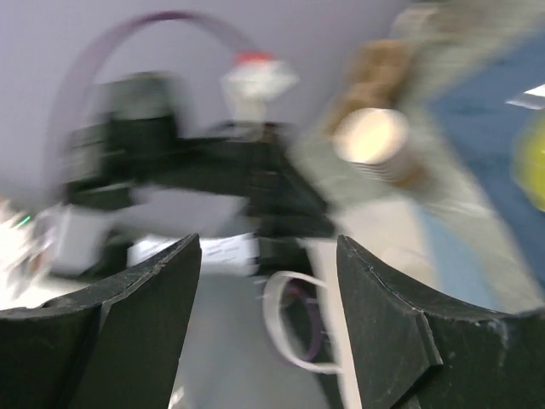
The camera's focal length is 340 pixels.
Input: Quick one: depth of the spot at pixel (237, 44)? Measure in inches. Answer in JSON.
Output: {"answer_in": 25.2}
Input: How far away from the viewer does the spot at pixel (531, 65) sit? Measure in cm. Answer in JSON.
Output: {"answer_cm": 50.7}
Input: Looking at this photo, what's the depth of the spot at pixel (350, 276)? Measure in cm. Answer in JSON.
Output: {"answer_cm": 12.4}
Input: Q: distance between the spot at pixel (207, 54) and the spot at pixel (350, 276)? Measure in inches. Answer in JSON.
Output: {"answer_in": 24.1}
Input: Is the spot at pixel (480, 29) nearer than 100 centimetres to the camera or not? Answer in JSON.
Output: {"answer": true}
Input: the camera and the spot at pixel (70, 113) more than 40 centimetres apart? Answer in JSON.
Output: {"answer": true}
